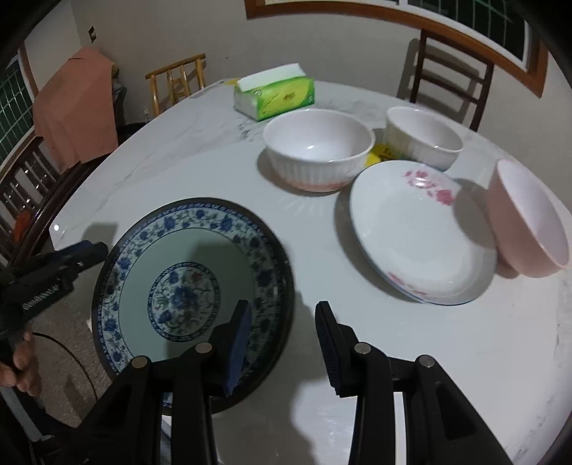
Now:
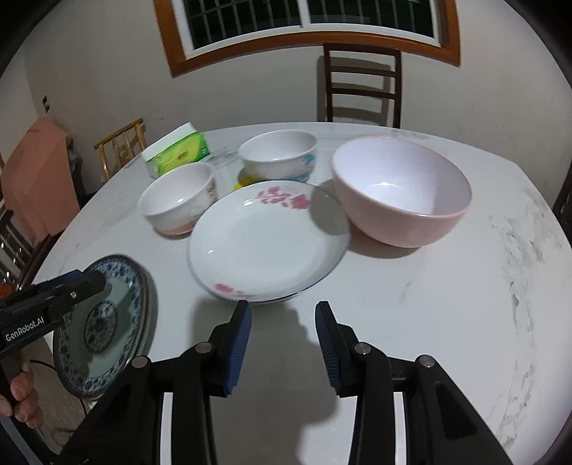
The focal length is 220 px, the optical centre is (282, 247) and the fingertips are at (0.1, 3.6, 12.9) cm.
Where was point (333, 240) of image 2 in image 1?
[478, 251]
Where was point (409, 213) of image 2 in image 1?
[546, 253]
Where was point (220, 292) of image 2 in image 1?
[395, 281]
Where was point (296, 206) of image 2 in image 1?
[441, 200]
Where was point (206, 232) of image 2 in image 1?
[363, 201]
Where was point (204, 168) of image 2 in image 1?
[350, 122]
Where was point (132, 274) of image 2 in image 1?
[249, 231]
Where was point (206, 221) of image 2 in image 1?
[362, 188]
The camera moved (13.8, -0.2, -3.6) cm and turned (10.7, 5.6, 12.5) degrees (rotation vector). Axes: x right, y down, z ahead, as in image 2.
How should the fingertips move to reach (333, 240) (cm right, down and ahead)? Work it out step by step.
Same point in image 1: (478, 251)
Lens distortion: too large to triangulate
Estimated depth ~ 22.1 cm
Right of the camera = (x - centre x) * depth / focal length = (333 - 282) * 22.1 / 220 = 5.1 cm
Down from the camera = (y - centre y) * depth / focal length = (240 - 247) * 22.1 / 220 = -0.7 cm
From the fingertips = (right, down, depth) - fingertips = (5.1, -0.7, 22.1) - (0.1, 3.6, 12.9) = (5.0, -4.3, 9.2) cm
Would the fingertips close on that exact spot? no
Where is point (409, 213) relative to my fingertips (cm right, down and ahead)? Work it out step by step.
Same point in image 1: (546, 253)
Lens distortion: too large to triangulate
Estimated depth ~ 13.8 cm
Right of the camera ~ 9.1 cm
Down from the camera ~ -2.5 cm
From the fingertips = (right, down, depth) - fingertips = (9.1, -2.5, 13.8) - (0.1, 3.6, 12.9) = (9.0, -6.1, 0.9) cm
Would the fingertips close on that exact spot? no
